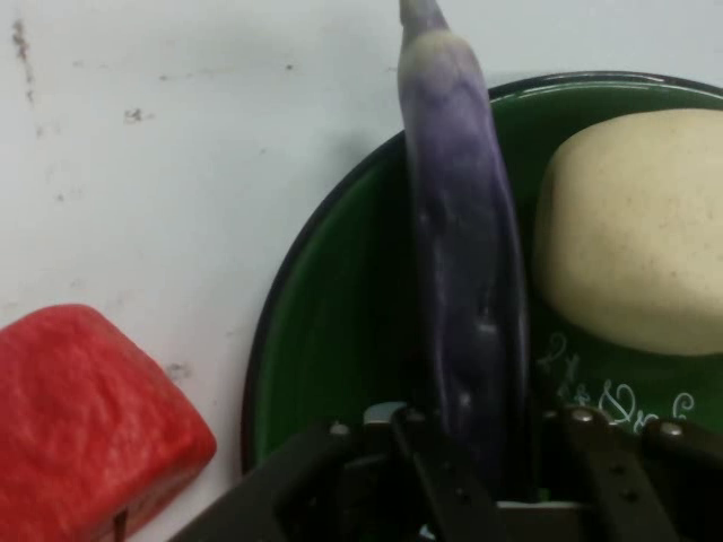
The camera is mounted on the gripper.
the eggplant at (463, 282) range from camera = 0.158 m
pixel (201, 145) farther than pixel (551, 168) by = 0.055 m
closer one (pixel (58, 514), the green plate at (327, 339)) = pixel (58, 514)
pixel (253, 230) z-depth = 0.242 m
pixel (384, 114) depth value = 0.255 m
